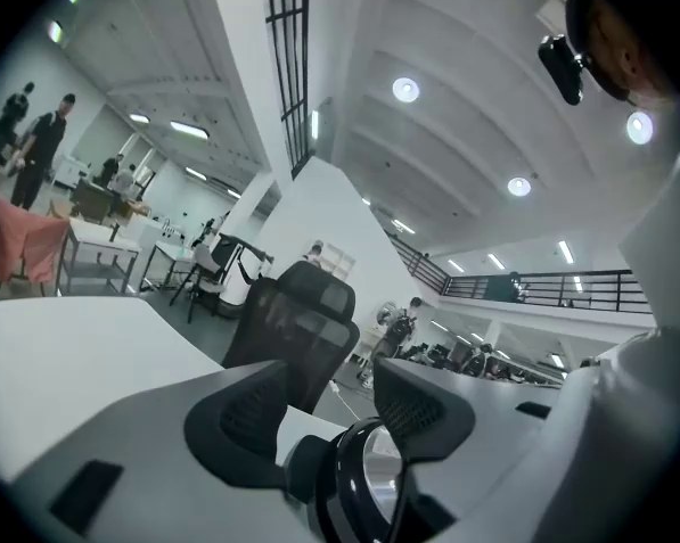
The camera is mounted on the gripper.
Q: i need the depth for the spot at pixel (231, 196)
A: About 462.7 cm
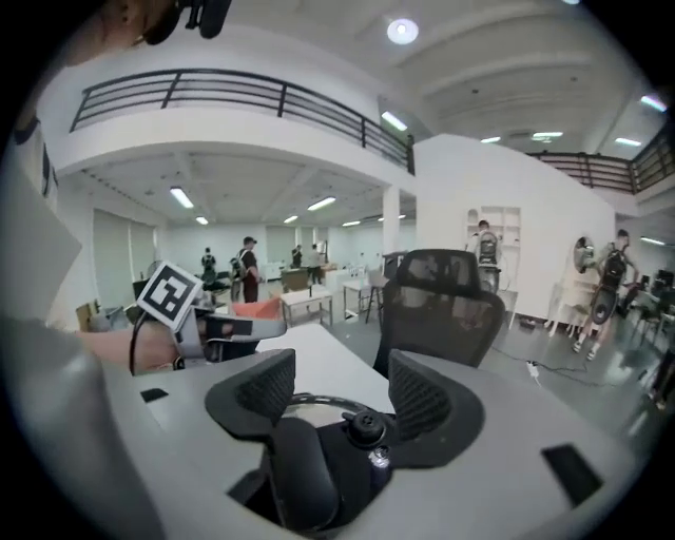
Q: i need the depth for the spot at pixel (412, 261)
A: About 65.5 cm
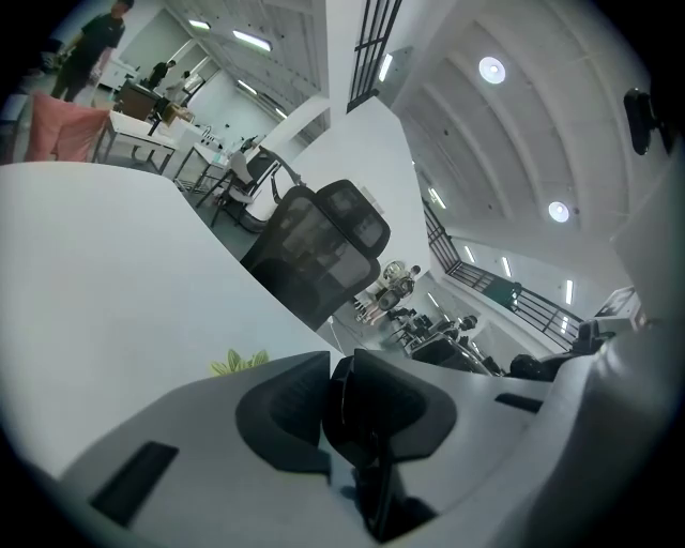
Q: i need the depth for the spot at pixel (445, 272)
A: About 505.5 cm
